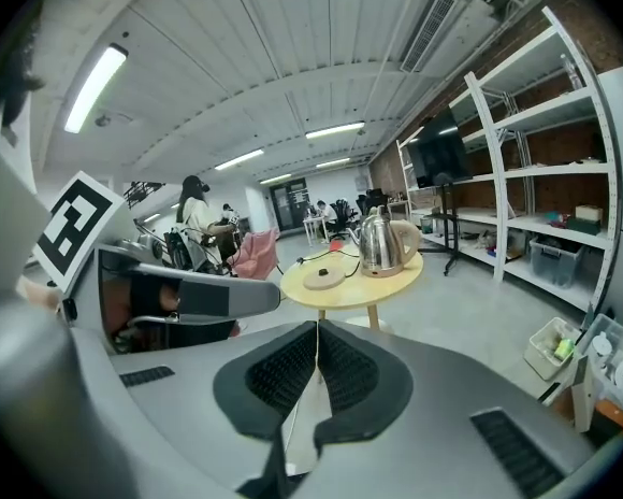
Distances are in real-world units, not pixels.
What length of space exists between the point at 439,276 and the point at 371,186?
4886 mm

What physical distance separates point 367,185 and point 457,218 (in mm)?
4341

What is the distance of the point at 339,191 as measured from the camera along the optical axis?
5279mm

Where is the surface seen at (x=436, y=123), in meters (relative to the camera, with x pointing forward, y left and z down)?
(1.108, -1.273, -1.278)

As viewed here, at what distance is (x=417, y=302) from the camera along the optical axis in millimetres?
1307

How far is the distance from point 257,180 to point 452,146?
18.133 feet

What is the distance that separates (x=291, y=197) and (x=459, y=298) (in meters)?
5.165

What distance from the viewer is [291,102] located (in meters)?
2.143

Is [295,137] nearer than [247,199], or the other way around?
[295,137]

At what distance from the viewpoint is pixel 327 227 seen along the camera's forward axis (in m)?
4.508

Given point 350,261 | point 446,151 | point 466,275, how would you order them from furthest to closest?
1. point 466,275
2. point 446,151
3. point 350,261

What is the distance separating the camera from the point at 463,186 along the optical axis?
1832 millimetres

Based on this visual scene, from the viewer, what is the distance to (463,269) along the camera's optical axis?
1.459m

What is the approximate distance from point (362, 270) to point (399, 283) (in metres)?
0.144

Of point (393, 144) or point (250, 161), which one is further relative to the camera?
point (250, 161)

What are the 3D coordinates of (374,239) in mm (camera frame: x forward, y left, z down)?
(494, -200, -32)

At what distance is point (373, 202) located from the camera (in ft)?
9.650

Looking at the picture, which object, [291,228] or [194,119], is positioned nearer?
[194,119]

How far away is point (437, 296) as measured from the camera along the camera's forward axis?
1274mm

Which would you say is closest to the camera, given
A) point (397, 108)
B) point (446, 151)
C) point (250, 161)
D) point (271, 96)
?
point (446, 151)

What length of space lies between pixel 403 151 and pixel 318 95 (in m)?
1.961

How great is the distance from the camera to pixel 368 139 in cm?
429.7

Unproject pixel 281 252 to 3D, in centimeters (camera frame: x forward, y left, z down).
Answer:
(441.0, 81.2, 7.7)
